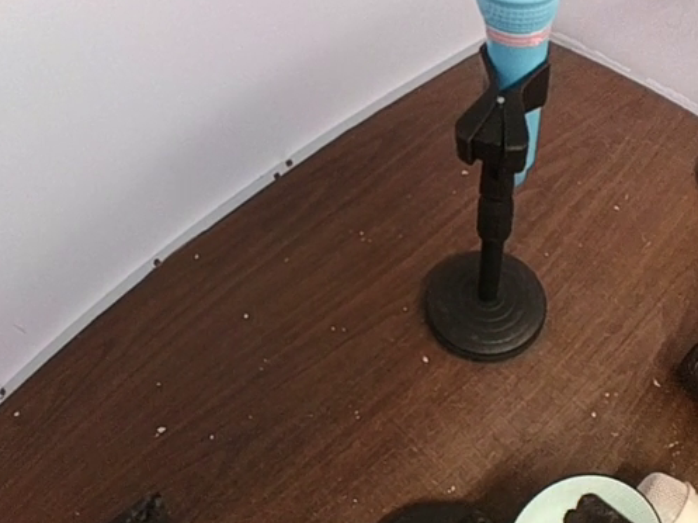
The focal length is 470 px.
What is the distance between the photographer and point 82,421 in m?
0.420

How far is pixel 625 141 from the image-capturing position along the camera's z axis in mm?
500

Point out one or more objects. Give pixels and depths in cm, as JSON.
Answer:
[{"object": "light blue microphone", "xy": [516, 16], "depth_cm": 19.1}]

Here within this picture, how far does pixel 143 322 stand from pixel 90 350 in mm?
75

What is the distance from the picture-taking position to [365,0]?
0.527 m

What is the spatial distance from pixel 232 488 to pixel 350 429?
11.4 centimetres

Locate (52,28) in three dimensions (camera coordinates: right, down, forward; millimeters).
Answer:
(-264, -209, 332)

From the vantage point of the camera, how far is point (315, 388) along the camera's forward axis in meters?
0.399

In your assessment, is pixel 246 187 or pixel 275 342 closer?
pixel 275 342

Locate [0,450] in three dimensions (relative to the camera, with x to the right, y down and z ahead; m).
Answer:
(-0.405, 0.211, 0.415)

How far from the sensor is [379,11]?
551 millimetres

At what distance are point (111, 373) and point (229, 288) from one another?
158mm

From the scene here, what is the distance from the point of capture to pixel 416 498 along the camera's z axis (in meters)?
0.329

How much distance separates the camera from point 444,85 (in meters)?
0.616

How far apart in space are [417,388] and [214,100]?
365 mm

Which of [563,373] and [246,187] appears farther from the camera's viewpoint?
[246,187]

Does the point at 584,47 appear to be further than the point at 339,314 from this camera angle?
Yes

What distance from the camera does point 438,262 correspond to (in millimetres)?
450
